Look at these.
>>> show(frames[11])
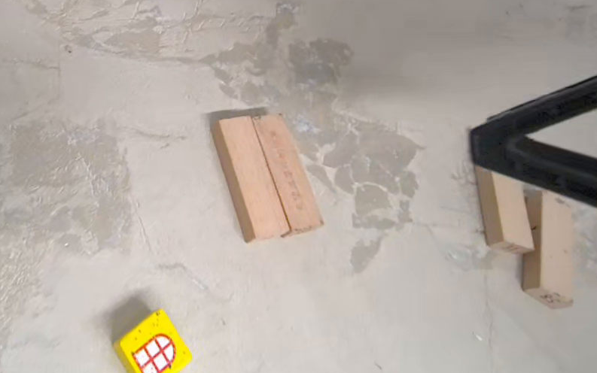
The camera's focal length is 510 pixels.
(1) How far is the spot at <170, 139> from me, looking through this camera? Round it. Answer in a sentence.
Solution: Measured from the camera, the spot at <170, 139> is 33 centimetres away.
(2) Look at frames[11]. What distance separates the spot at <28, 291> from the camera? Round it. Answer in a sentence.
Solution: The range from the camera to the spot at <28, 291> is 26 centimetres.
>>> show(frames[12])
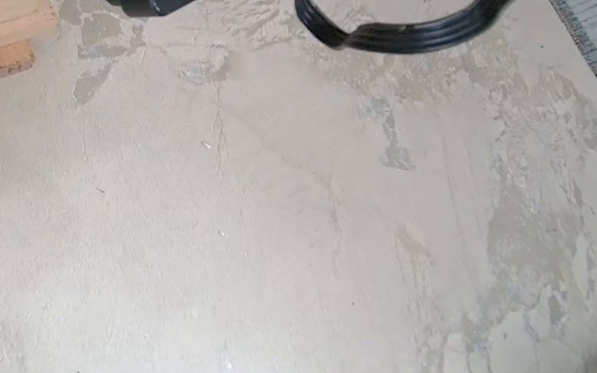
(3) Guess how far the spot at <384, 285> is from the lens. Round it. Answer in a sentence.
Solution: The distance from the camera to the spot at <384, 285> comes out to 40 centimetres.
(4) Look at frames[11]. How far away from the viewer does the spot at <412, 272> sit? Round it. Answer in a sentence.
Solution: From the lens, the spot at <412, 272> is about 39 centimetres away.
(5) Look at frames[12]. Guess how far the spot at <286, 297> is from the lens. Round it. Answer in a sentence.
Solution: The depth of the spot at <286, 297> is 34 centimetres.
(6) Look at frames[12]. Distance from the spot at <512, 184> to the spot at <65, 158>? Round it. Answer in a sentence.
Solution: The distance from the spot at <65, 158> to the spot at <512, 184> is 38 centimetres.
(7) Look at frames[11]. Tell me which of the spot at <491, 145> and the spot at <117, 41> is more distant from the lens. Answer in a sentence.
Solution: Comparing the spot at <491, 145> with the spot at <117, 41>, the object at greater depth is the spot at <117, 41>.
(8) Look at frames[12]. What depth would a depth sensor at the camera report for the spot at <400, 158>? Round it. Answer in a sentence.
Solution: The range from the camera to the spot at <400, 158> is 44 centimetres.
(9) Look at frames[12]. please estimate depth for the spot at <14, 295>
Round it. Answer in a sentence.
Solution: In camera coordinates, the spot at <14, 295> has a depth of 24 centimetres.
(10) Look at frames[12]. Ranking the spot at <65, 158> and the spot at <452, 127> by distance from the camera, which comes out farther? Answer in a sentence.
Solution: When the spot at <65, 158> and the spot at <452, 127> are compared by camera distance, the farther is the spot at <452, 127>.
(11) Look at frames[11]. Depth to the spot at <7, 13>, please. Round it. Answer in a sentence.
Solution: Seen from the camera, the spot at <7, 13> lies at a depth of 30 centimetres.
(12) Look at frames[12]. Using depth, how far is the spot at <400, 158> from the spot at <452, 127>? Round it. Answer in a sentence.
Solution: The real-world distance between the spot at <400, 158> and the spot at <452, 127> is approximately 7 centimetres.
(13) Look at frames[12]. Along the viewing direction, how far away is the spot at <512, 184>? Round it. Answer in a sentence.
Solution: The distance from the camera to the spot at <512, 184> comes out to 51 centimetres.
